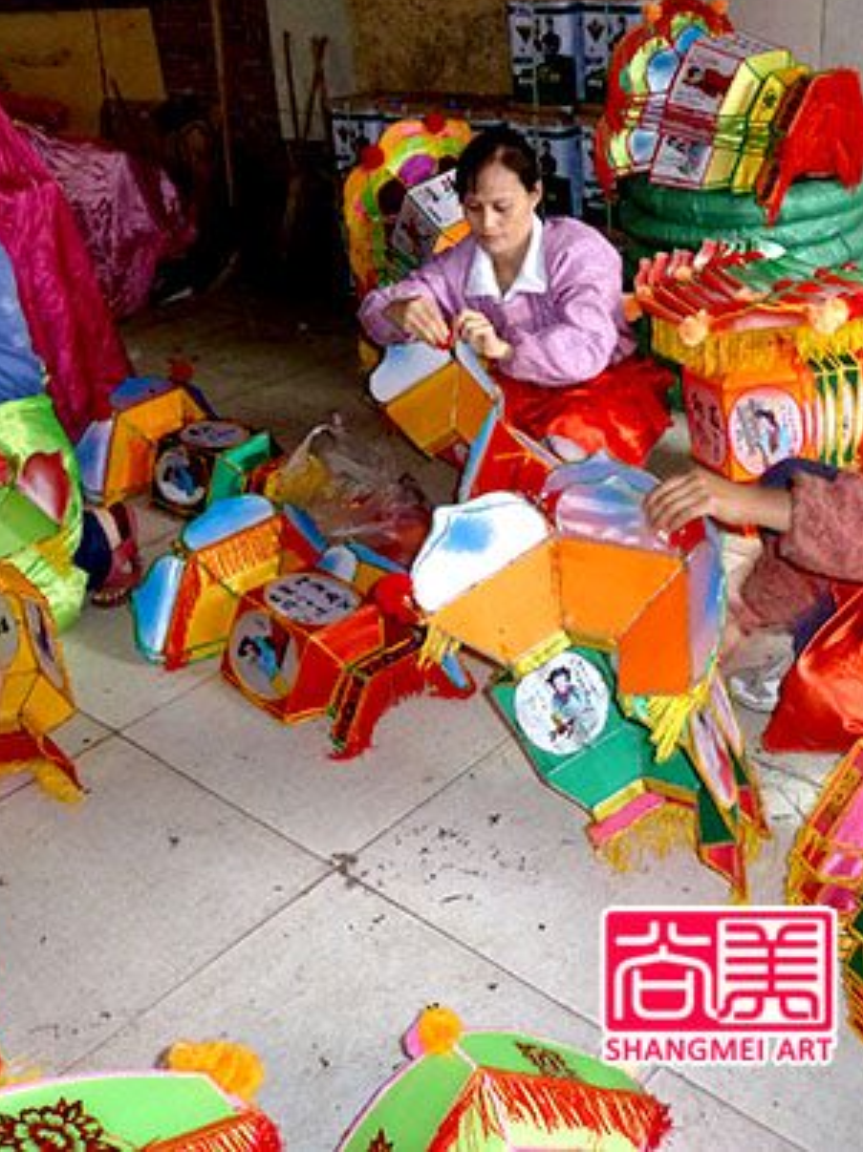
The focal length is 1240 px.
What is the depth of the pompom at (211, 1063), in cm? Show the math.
Edge pixels: (168, 1048), (261, 1086)
Physical span ≈ 8.8 cm
Apparent span = √((261 − 168)² + (1086 − 1048)²) = 100 px
Depth = focal length × physical span ÷ apparent span = 1240 × 8.8 ÷ 100 = 109.1 cm
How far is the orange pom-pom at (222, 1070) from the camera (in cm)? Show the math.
Edge pixels: (167, 1048), (261, 1087)
Physical span ≈ 8.8 cm
Apparent span = √((261 − 167)² + (1087 − 1048)²) = 102 px
Depth = focal length × physical span ÷ apparent span = 1240 × 8.8 ÷ 102 = 107.0 cm
